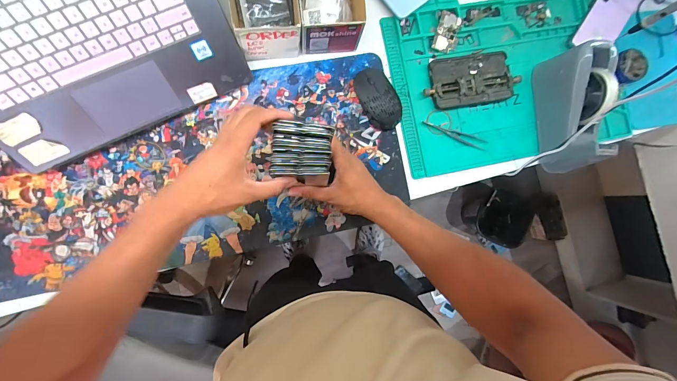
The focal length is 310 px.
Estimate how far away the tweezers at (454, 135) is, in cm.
56.3
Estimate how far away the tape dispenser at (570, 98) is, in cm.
53.5
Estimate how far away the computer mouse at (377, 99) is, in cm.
53.6
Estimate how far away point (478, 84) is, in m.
0.554
